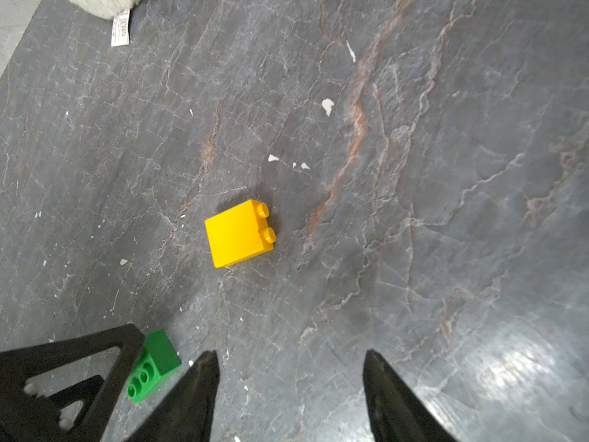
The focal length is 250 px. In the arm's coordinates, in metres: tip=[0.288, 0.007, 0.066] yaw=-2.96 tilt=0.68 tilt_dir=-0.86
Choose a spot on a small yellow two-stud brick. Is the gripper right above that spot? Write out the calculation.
Small yellow two-stud brick: pixel (241, 237)
Spot straight below the gripper: (331, 322)
Error right in the image ≈ -0.054 m
Error up in the image ≈ 0.048 m
Image right, in the arm's axes = (cos(yaw), sin(yaw)) = (cos(-2.96), sin(-2.96)) = (-0.984, -0.181)
Image up, in the arm's axes = (-sin(yaw), cos(yaw)) = (0.181, -0.984)
Move = error right · image right + error up · image up = -0.054 · (-0.984, -0.181) + 0.048 · (0.181, -0.984) = (0.062, -0.037) m
Target = tip + move = (0.288, 0.007) + (0.062, -0.037) = (0.350, -0.030) m
Distance to move = √(0.062² + (-0.037)²) = 0.072 m
Lined up (within 0.02 m)? 0.072 ≥ 0.02, so no
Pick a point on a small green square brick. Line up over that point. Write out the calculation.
Small green square brick: pixel (158, 362)
Spot straight below the gripper: (331, 322)
Error right in the image ≈ -0.122 m
Error up in the image ≈ -0.034 m
Image right, in the arm's axes = (cos(yaw), sin(yaw)) = (cos(-2.96), sin(-2.96)) = (-0.984, -0.181)
Image up, in the arm's axes = (-sin(yaw), cos(yaw)) = (0.181, -0.984)
Move = error right · image right + error up · image up = -0.122 · (-0.984, -0.181) + (-0.034) · (0.181, -0.984) = (0.114, 0.056) m
Target = tip + move = (0.288, 0.007) + (0.114, 0.056) = (0.402, 0.063) m
Distance to move = √(0.114² + 0.056²) = 0.127 m
Lined up to begin with (within 0.02 m)? 0.127 ≥ 0.02, so no
